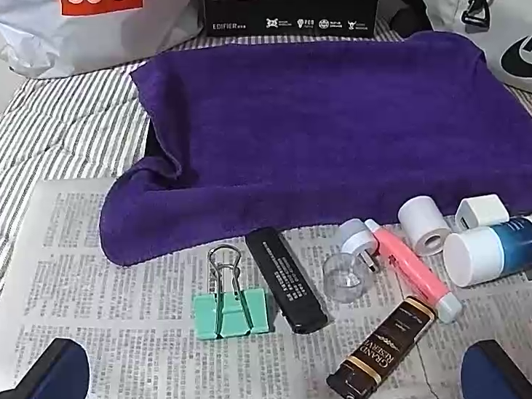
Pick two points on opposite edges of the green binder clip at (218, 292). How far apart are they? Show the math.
Physical size ≈ 3.6 cm
Edge pixels: (195, 295), (257, 287)
Size in the image = √((257 - 195)² + (295 - 287)²) = 63 px
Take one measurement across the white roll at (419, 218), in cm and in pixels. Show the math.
Physical size ≈ 4.2 cm
Edge pixels: (409, 199), (438, 252)
Size in the image = √((438 - 409)² + (252 - 199)²) = 60 px
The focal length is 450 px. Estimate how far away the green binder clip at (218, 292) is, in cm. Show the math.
Distance from the camera = focal length × physical size / size in the image = 450 × 3.6 / 63 = 25.7 cm
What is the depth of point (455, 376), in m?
0.231
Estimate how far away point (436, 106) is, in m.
0.412
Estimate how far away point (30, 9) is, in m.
0.393
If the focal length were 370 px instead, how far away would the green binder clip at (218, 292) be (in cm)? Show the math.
Distance from the camera = focal length × physical size / size in the image = 370 × 3.6 / 63 = 21.1 cm
